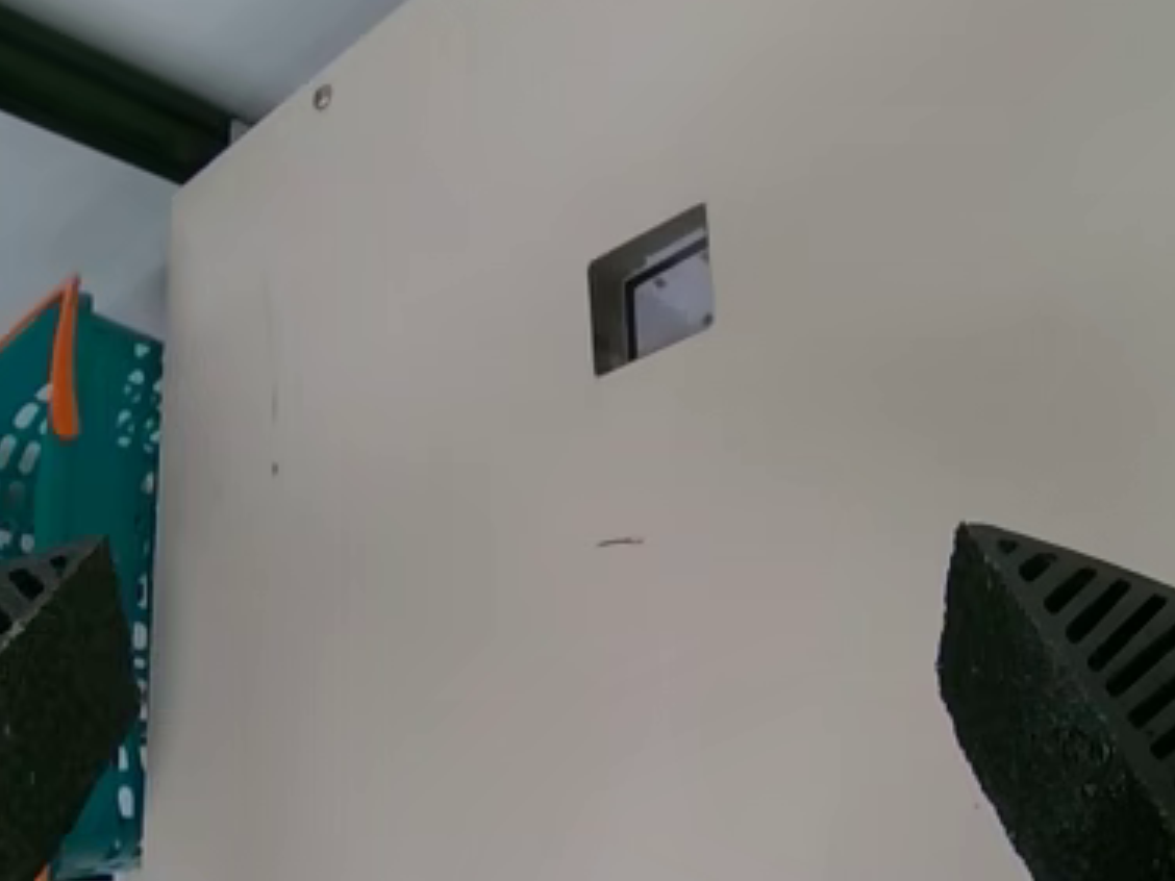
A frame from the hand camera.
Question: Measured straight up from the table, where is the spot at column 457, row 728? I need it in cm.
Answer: 0.0

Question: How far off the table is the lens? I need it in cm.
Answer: 33.7

